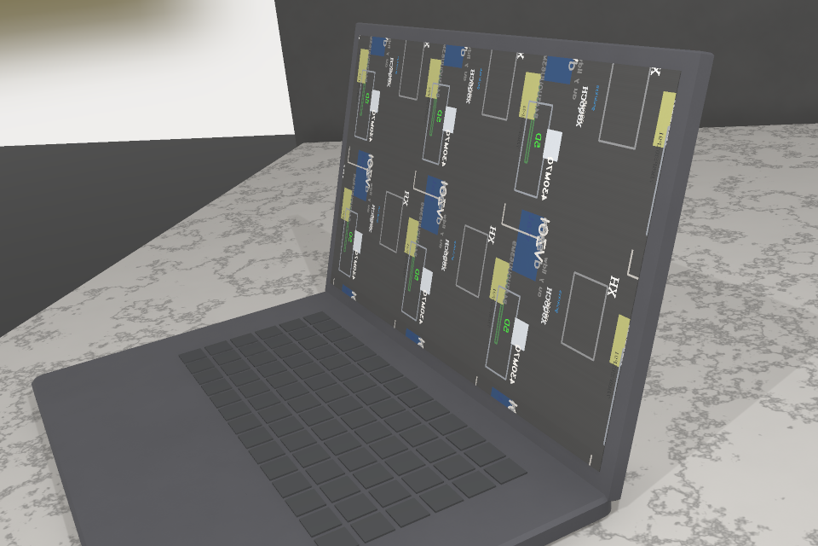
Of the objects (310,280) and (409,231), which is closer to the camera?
(409,231)

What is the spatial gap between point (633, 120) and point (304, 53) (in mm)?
899

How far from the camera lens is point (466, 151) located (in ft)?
1.729

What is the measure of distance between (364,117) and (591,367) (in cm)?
29.4

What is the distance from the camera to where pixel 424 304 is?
570 millimetres

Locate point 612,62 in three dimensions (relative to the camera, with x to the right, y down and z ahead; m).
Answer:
(0.097, -0.100, 0.419)

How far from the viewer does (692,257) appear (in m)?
0.724

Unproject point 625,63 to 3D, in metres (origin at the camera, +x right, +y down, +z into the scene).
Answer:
(0.101, -0.098, 0.411)

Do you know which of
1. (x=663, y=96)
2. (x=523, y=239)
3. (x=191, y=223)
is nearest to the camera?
(x=663, y=96)

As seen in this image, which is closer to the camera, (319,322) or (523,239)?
(523,239)

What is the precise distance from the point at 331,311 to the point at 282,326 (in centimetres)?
4.0

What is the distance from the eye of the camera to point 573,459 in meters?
0.443

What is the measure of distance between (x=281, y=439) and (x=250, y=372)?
94 mm

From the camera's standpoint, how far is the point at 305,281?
2.502 ft

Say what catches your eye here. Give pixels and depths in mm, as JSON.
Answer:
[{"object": "laptop", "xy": [420, 319], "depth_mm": 575}]

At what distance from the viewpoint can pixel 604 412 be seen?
16.66 inches

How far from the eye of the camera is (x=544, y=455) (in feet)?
1.507

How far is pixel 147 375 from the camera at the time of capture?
596 mm
